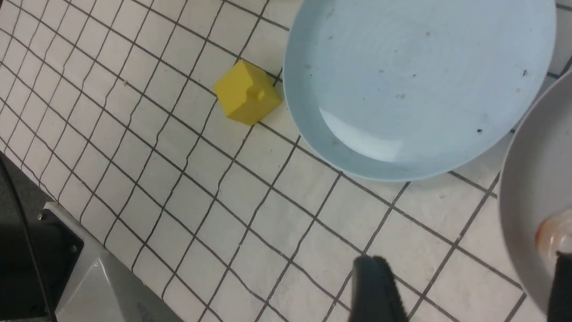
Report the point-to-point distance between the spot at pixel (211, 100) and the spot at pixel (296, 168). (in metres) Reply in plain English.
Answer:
The estimated distance from the spot at pixel (296, 168) to the spot at pixel (211, 100) is 0.117 meters.
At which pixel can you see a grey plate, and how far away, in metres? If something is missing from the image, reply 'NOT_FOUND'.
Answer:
(538, 163), 0.289 meters
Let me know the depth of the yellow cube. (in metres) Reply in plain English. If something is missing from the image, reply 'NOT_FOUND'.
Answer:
The yellow cube appears at a camera distance of 0.381 meters.
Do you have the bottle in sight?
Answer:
no
